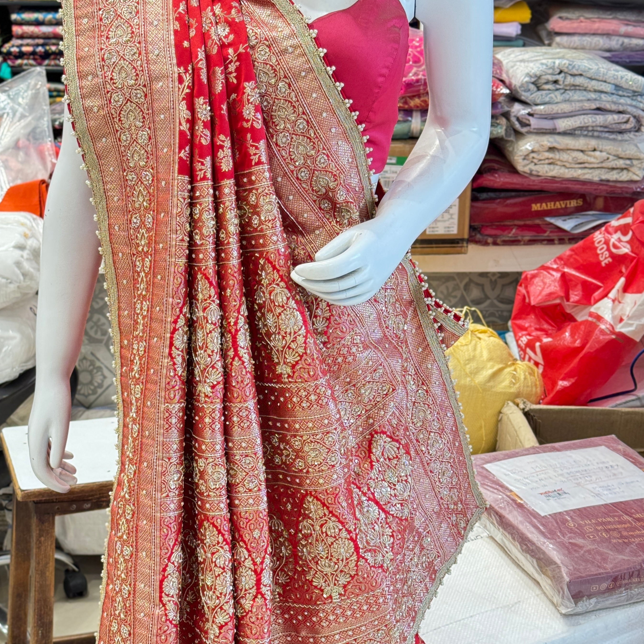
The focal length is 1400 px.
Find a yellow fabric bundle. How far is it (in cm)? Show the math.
Position in the image: (488, 383)
Endpoints: (484, 327), (492, 450)
Apparent span = √((492 - 484)² + (450 - 327)²) = 123 px
Actual span ≈ 23.8 cm
Depth = focal length × actual span / apparent span = 1400 × 23.8 / 123 = 270.9 cm
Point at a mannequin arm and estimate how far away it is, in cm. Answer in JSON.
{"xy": [449, 111], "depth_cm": 177.8}
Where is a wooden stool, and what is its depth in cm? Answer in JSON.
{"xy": [43, 584], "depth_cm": 229.3}
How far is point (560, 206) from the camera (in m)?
2.881
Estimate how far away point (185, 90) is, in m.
1.668
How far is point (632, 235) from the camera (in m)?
2.677
